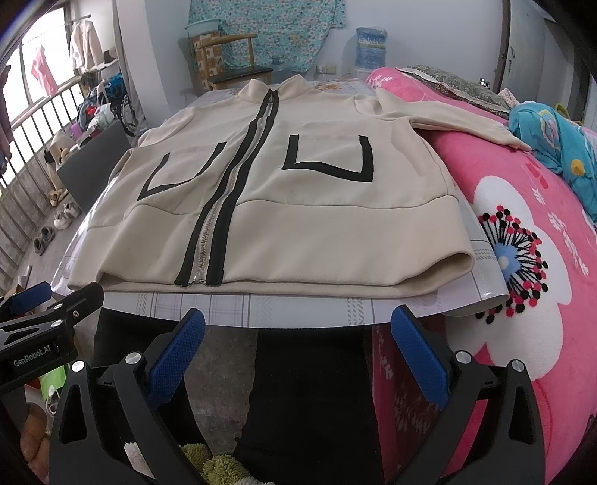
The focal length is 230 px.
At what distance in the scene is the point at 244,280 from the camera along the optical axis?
18.7 centimetres

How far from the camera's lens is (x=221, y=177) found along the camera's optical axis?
27.2cm

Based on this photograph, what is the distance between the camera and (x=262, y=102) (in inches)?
16.95

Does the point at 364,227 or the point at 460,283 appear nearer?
the point at 460,283

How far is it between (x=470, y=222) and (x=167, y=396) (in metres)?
0.293

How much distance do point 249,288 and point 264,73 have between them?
154.2 cm

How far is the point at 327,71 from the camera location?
5.202 feet

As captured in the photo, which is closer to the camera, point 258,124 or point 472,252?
point 472,252

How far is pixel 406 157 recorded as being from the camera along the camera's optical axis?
0.268 metres

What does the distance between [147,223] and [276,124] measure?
264 mm

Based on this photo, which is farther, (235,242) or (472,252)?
(235,242)

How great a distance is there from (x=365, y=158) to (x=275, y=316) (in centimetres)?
22.9

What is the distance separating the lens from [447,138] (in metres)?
0.308

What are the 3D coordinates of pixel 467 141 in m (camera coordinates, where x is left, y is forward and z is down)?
(-0.303, 0.290, -0.186)

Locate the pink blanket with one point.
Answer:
(530, 231)

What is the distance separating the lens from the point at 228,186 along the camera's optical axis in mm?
258

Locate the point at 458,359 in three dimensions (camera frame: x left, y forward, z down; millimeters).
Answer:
(-60, 62, 41)

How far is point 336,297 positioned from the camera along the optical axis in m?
0.179
